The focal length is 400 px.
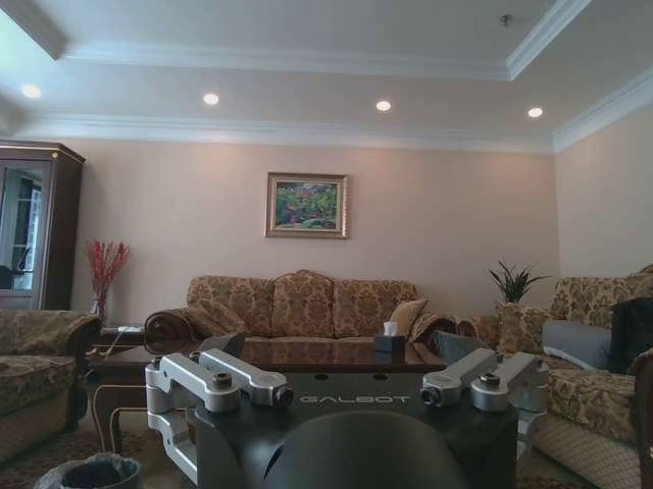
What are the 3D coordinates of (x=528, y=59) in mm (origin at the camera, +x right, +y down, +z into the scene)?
(1478, -1349, 2828)

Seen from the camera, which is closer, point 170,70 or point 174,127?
point 170,70

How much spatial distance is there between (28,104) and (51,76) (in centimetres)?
68.2

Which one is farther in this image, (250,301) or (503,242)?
(503,242)

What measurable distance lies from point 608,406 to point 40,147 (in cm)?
413.8

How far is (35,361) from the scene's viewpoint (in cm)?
187.1

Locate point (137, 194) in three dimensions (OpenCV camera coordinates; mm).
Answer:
(-1743, -500, 3735)

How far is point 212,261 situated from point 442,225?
7.285ft

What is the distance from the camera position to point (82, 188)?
3705 mm

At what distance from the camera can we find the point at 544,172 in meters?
4.03

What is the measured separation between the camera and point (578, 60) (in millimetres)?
2810

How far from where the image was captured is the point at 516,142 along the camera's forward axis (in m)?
4.05

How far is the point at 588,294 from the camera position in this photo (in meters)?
2.44

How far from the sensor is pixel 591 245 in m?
3.50

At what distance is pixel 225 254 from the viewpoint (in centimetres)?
371.8

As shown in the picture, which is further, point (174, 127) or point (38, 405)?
point (174, 127)

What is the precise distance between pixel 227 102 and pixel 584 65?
2.82 metres

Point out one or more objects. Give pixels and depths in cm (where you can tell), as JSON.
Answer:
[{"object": "bin", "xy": [92, 471], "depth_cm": 120.1}, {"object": "table", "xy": [305, 355]}]
